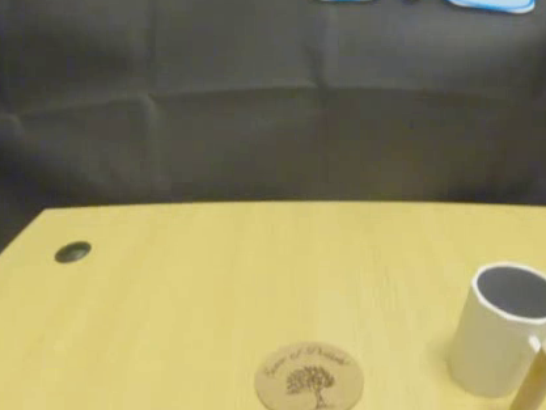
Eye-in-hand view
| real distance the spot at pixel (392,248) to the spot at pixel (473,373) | 27.0cm |
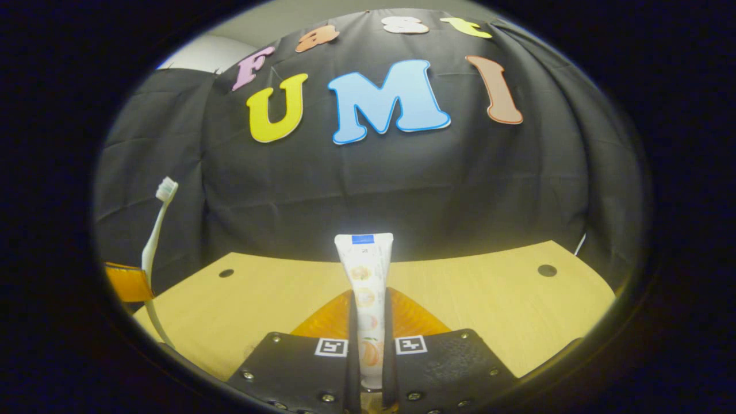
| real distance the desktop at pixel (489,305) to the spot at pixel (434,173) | 39.1cm |
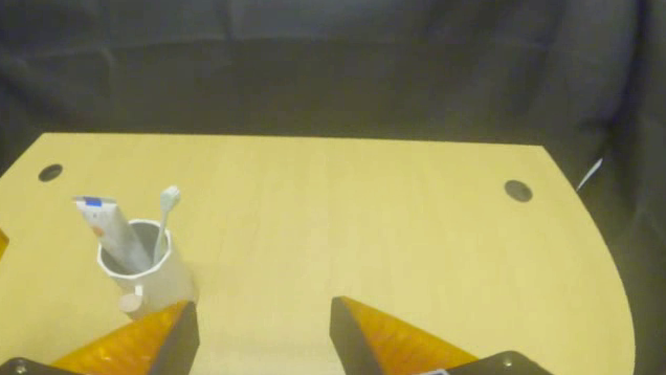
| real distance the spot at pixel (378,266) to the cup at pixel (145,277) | 29.9cm |
